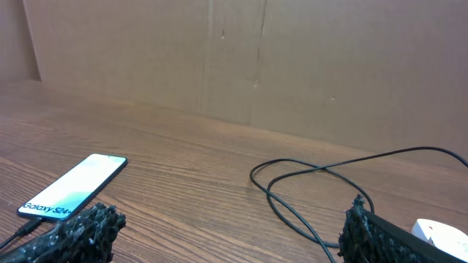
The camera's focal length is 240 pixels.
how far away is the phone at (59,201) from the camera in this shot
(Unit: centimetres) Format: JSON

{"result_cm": 33.4}

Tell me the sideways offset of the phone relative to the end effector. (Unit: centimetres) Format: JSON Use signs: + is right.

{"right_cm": -24.6}

